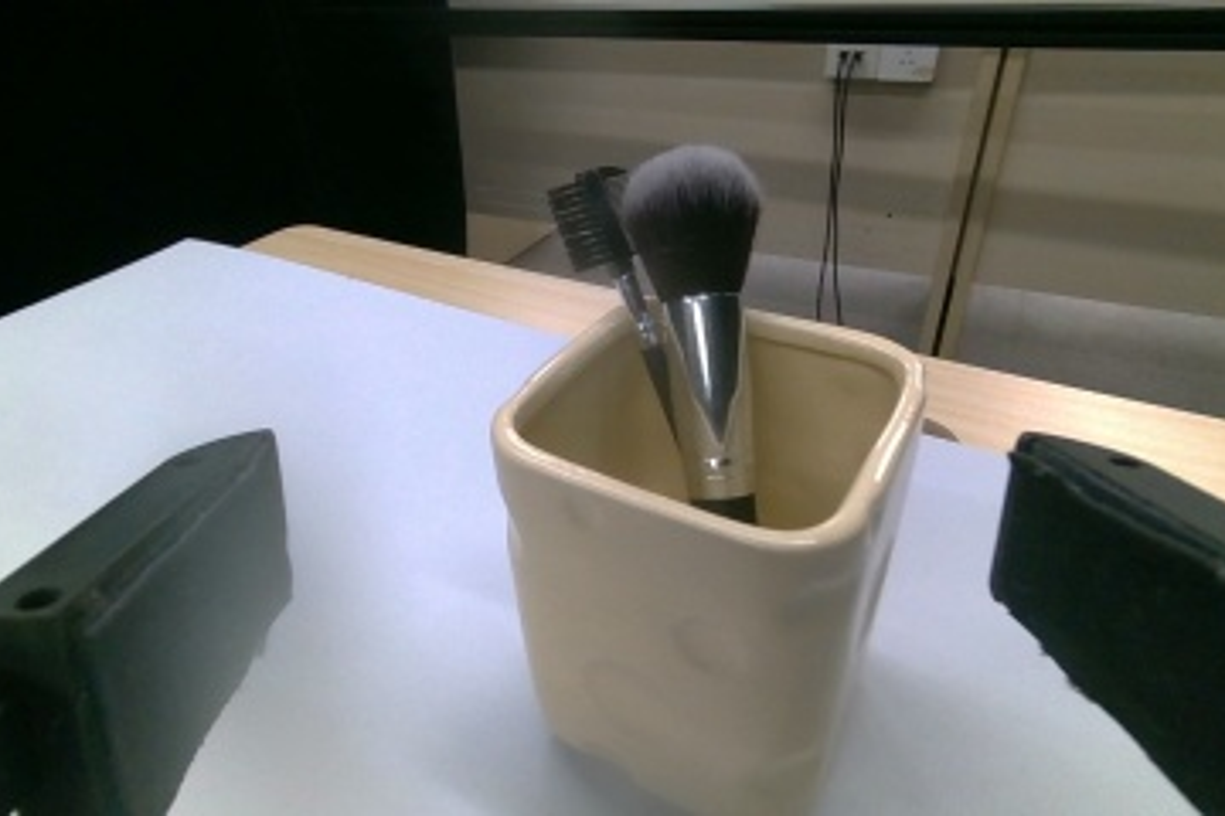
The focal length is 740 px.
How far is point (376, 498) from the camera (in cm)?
31.2
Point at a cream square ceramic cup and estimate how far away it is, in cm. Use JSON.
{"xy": [699, 613], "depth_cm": 14.4}
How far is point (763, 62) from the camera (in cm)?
130.5
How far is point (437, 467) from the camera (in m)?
0.326
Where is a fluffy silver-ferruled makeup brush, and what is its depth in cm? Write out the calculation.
Location: (689, 198)
Endpoints: (690, 147), (690, 487)
Size in the image = 487 - 147 = 340 px
True size ≈ 8.4 cm
Depth = focal length × true size / size in the image = 740 × 8.4 / 340 = 18.3 cm
